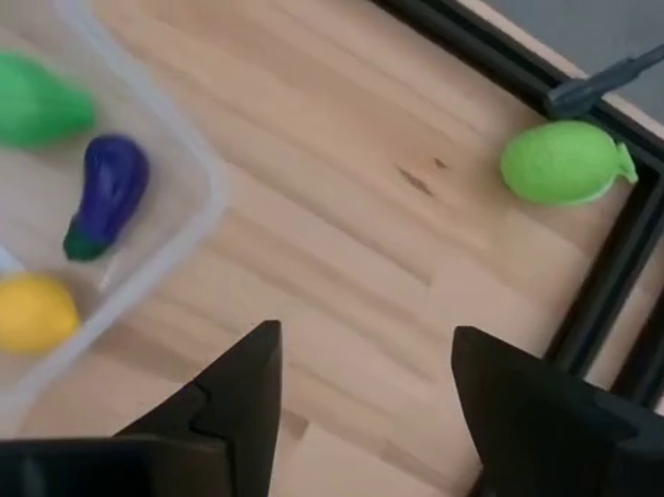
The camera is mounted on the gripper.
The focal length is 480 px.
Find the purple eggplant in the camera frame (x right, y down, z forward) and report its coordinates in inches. -4.5, -1.5, 10.0
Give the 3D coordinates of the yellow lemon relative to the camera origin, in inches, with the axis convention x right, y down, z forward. -6.0, 1.0, 9.6
